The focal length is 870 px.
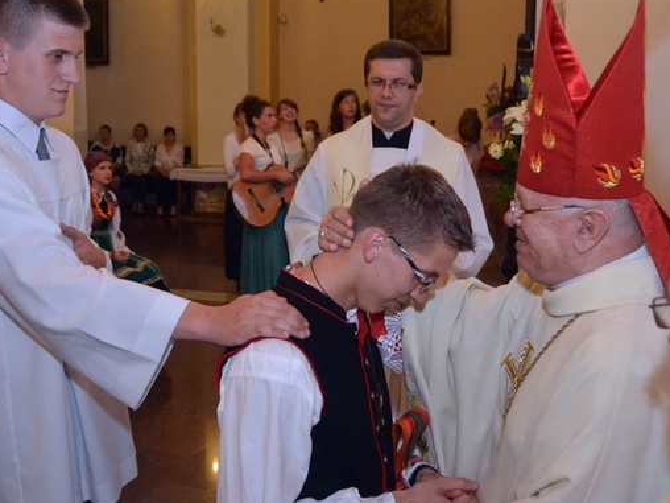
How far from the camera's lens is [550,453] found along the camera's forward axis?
169 cm

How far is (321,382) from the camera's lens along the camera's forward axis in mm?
1679

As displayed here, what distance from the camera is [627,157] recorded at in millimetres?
1858

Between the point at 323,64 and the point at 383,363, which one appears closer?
the point at 383,363

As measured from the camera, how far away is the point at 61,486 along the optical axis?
2.12 metres

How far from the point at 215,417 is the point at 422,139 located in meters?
1.87

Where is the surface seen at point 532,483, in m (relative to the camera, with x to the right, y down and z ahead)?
(0.39, 0.46, 1.68)

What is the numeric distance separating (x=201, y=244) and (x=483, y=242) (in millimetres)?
6990

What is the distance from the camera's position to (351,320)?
6.10 feet

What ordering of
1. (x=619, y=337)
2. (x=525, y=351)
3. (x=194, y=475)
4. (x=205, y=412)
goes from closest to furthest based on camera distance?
(x=619, y=337) < (x=525, y=351) < (x=194, y=475) < (x=205, y=412)

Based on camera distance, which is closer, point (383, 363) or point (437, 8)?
point (383, 363)

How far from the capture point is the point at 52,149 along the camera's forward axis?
7.60ft

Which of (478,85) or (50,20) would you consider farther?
(478,85)

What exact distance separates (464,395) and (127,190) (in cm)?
1170

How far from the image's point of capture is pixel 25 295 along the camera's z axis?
196 centimetres

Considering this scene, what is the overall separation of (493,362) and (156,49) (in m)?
12.7

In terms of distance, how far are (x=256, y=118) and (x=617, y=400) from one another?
243 inches

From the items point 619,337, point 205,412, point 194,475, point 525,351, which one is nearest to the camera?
point 619,337

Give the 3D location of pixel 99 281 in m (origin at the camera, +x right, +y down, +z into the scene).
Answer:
(-0.53, 0.07, 1.98)

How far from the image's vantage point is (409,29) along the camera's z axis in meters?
13.1

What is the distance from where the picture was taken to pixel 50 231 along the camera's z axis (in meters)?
2.03

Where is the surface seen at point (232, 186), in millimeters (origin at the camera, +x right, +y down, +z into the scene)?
(-825, -522, 7074)

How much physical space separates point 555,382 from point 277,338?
1.95 feet
